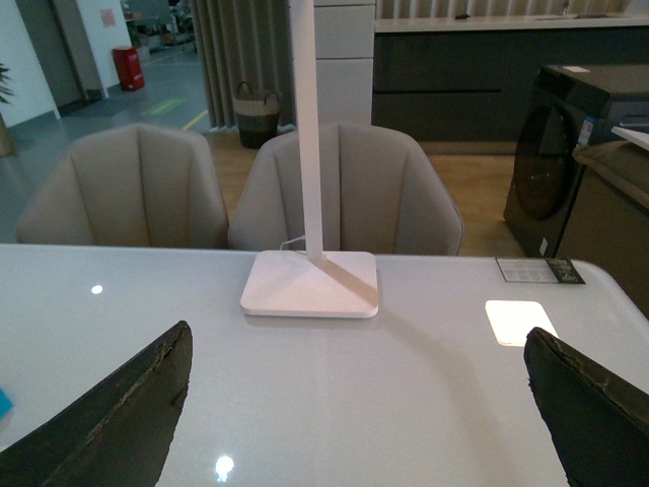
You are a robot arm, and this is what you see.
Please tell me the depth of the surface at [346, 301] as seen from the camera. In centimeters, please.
64.5 cm
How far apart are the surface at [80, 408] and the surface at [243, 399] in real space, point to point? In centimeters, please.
48.2 cm
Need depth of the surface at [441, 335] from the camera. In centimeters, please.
60.6 cm
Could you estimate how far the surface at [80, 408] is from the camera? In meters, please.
0.069 m
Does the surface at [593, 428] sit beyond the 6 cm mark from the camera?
yep
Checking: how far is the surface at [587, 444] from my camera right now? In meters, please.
0.079 m
